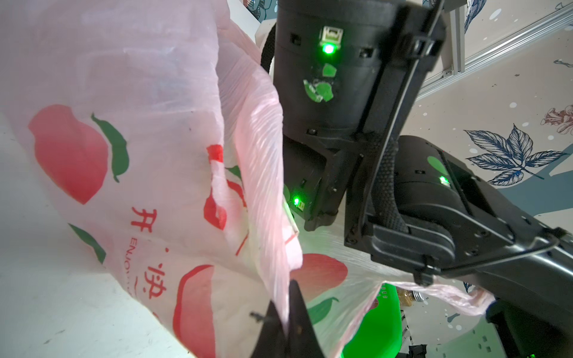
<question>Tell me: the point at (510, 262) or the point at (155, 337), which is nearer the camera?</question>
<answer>The point at (510, 262).</answer>
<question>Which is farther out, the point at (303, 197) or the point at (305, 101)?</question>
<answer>The point at (303, 197).</answer>
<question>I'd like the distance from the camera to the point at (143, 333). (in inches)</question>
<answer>7 inches.</answer>
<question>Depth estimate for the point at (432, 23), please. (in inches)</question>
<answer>3 inches.</answer>
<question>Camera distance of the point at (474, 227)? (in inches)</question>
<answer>4 inches.</answer>
